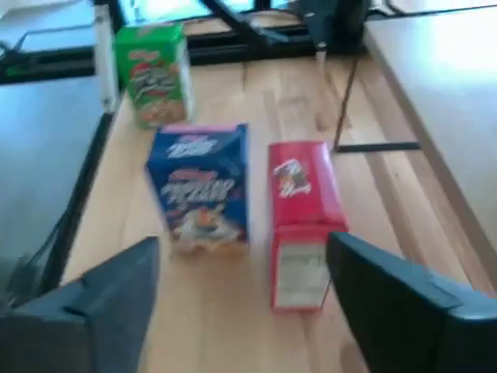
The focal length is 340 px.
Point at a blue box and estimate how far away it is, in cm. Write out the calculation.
Location: (199, 187)
Endpoints: (152, 188), (247, 186)
Apparent size = √((247 - 152)² + (188 - 186)²) = 95 px
Physical size ≈ 7.2 cm
Depth = focal length · physical size / apparent size = 340 · 7.2 / 95 = 25.8 cm
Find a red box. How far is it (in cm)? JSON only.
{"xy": [302, 224], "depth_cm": 19.0}
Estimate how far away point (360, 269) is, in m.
0.085
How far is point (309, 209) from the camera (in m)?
0.194
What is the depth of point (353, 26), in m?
0.503
